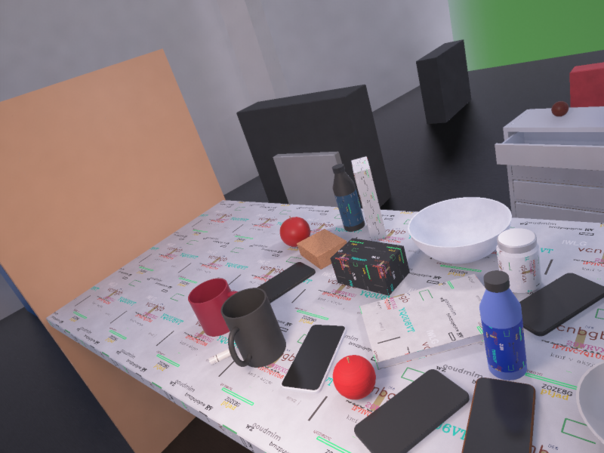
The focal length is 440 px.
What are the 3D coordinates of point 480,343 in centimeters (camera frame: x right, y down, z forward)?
(27.6, 18.0, 67.7)

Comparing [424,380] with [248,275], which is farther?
[248,275]

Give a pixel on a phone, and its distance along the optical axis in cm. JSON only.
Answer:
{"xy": [559, 303], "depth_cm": 69.0}

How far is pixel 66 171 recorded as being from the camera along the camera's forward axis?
121.2cm

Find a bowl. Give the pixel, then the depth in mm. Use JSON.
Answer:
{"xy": [460, 229], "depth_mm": 946}

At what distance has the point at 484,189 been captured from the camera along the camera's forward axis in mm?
2451

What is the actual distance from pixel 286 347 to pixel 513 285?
0.407 metres

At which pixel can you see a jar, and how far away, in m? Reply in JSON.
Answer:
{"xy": [519, 259], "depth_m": 0.707}

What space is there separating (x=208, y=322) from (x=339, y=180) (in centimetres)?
44.9

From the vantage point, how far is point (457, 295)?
0.763 metres

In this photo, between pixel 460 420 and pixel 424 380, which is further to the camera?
pixel 424 380

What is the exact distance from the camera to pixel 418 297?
790mm

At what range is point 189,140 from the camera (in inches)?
58.92

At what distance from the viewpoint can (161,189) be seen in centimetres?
143.3

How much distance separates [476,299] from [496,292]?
7.81 inches

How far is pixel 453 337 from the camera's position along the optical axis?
2.235ft

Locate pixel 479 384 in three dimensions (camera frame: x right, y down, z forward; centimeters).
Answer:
(24.4, 21.8, 60.4)

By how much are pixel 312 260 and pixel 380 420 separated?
0.468m

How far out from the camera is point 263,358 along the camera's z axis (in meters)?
0.768

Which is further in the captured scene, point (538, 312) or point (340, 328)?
point (340, 328)
